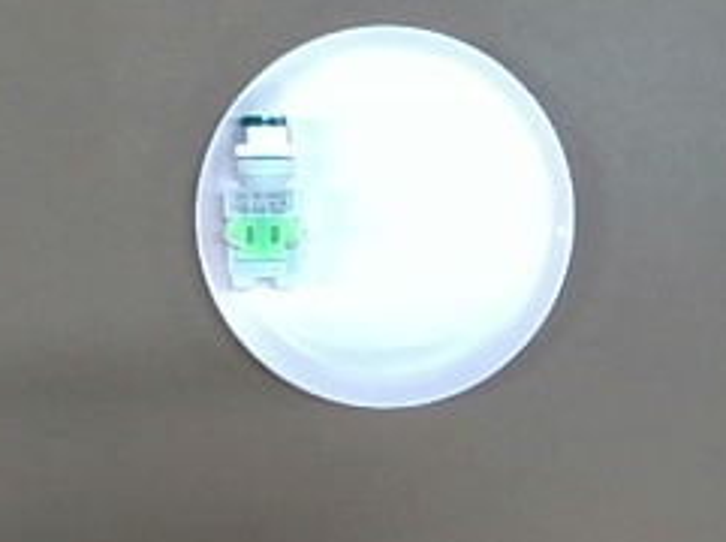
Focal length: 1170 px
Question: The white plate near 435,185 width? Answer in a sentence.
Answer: The span of the white plate near 435,185 from edge to edge is 18.3 cm.

